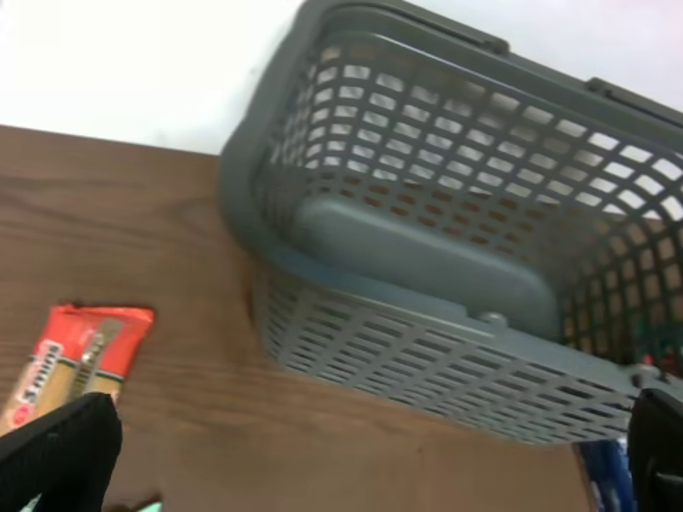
Q1. hey which is further back, the spot at pixel (7, 167) or the spot at pixel (44, 374)
A1. The spot at pixel (7, 167) is further away.

Q2. hey which is further back, the spot at pixel (397, 147) or the spot at pixel (120, 468)
A2. The spot at pixel (397, 147) is further away.

Q3. hey which is further back, the spot at pixel (636, 307) or the spot at pixel (80, 148)
A3. The spot at pixel (80, 148) is further away.

Q4. How far is the spot at pixel (481, 334) from where the picture was taken? A rough figure will do.
A4. Its depth is about 252 mm.

